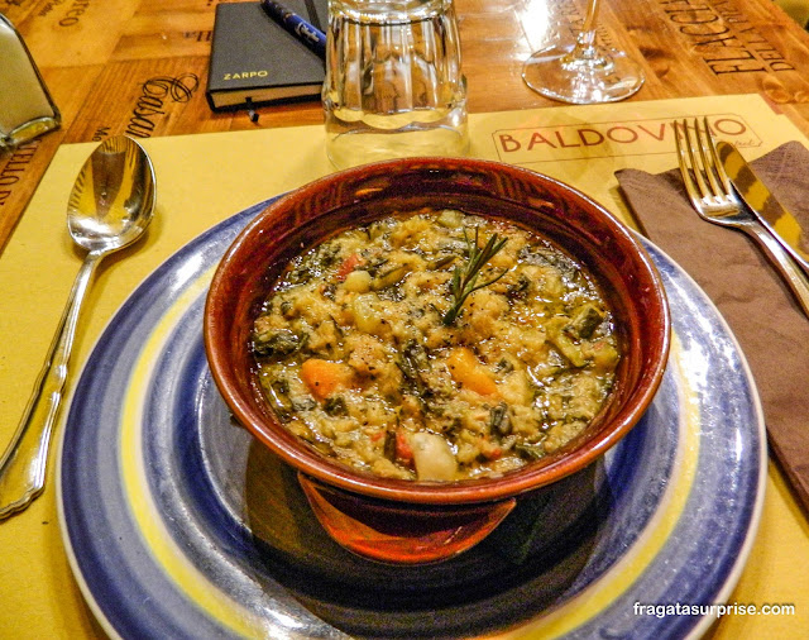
is the camera less than 200 mm away from the carrot piece @ column 325, row 377
Write 1 for yes and 0 for no.
0

which of the surface at column 628, row 473 and the surface at column 343, row 210 does the camera see from farther away
surface at column 343, row 210

How much distance separates the camera from the ribollita soup in mm? Just the number.
314

Estimate depth: the rosemary sprig. In mm, please. Just the number.
316

Tell me: the surface at column 276, row 219 or the surface at column 393, row 492, which is nearer the camera?
surface at column 393, row 492

Quick check: how far is the ribollita soup @ column 436, row 347 from the rosemary sprig @ column 472, row 273 in mm? Just the number.
29

